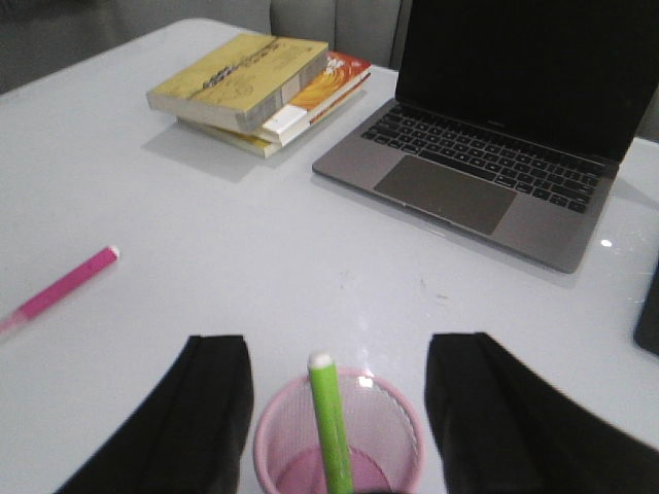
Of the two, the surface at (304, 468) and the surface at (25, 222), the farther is the surface at (25, 222).
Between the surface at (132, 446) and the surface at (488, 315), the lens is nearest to the surface at (132, 446).
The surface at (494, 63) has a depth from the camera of 0.630 metres.
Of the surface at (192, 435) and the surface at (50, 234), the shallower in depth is the surface at (192, 435).
